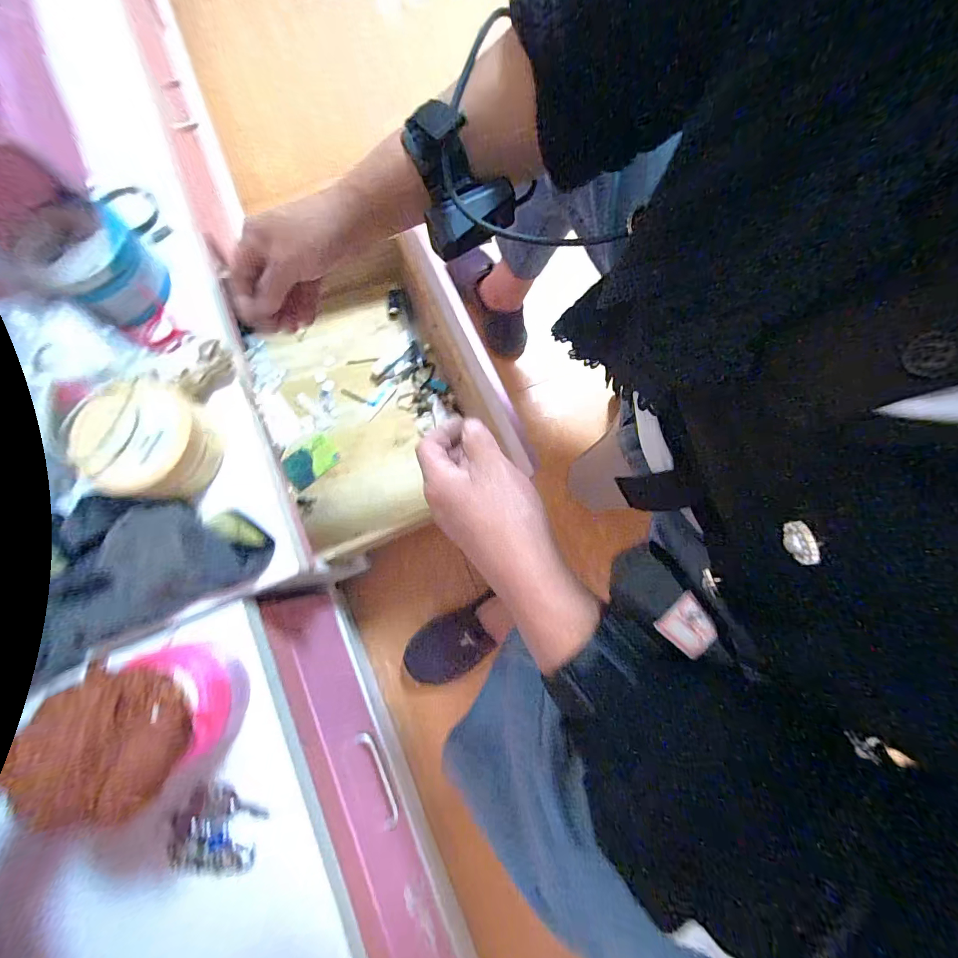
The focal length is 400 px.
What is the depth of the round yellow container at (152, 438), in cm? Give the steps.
Opposite edges: (65, 446), (222, 446)
Physical size ≈ 13.2 cm
Size in the image = 222 - 65 = 157 px
Distance from the camera = focal length * physical size / size in the image = 400 * 13.2 / 157 = 33.6 cm
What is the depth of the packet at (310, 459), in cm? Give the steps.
Opposite edges: (286, 477), (335, 446)
Physical size ≈ 8.6 cm
Size in the image = sqrt((335 - 286)^2 + (477 - 446)^2) = 58 px
Distance from the camera = focal length * physical size / size in the image = 400 * 8.6 / 58 = 59.3 cm
